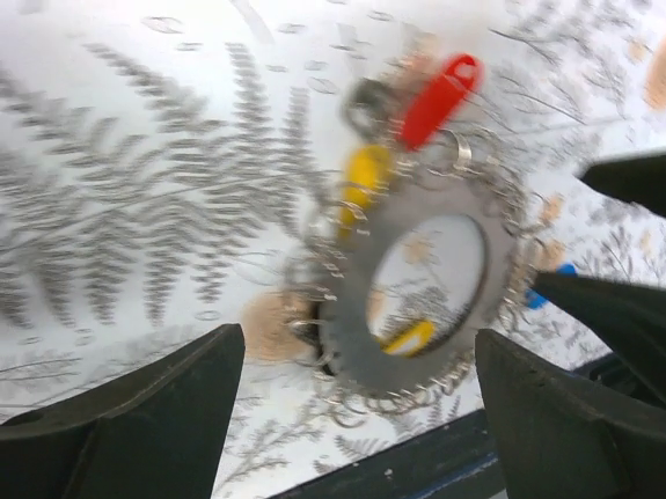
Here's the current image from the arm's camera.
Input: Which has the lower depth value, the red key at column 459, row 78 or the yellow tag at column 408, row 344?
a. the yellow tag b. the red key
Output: b
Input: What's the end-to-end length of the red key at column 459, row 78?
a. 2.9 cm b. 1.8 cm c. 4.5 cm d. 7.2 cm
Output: c
